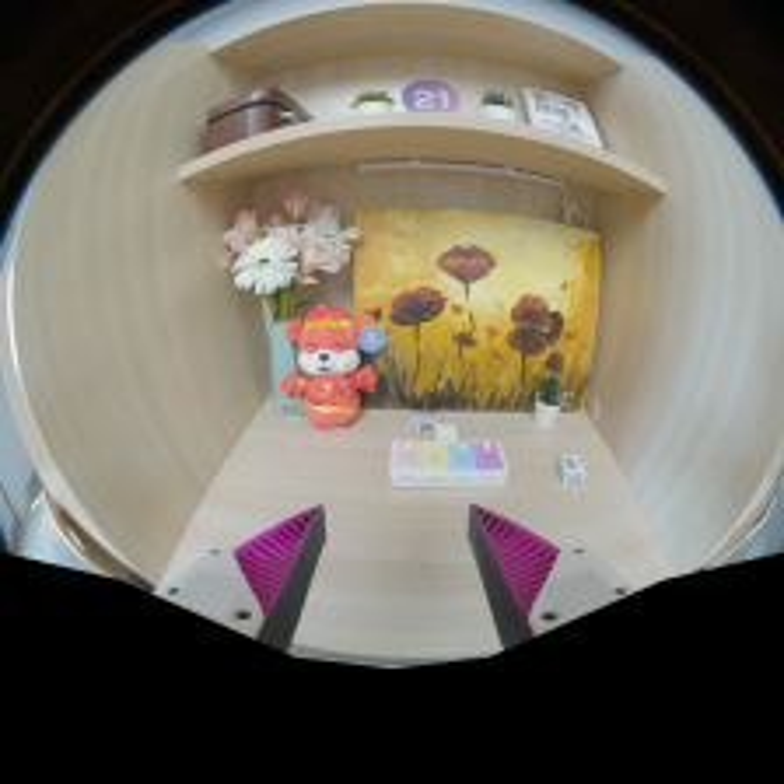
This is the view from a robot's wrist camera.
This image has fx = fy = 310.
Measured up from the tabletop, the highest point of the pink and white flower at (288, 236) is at 368 millimeters.
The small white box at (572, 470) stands 24 millimeters high.
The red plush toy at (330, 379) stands 204 millimeters high.
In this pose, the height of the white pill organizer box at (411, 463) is 39 millimeters.
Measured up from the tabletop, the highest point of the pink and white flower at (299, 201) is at 430 millimeters.
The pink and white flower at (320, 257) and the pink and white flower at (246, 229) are 144 millimeters apart.
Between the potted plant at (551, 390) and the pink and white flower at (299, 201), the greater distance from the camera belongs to the potted plant.
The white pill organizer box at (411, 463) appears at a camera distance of 448 millimeters.
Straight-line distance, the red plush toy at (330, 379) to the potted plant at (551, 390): 415 millimeters.
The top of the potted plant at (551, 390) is 119 millimeters above the tabletop.
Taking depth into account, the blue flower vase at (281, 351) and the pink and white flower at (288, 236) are 216 millimeters apart.
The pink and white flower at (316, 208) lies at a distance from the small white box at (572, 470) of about 635 millimeters.
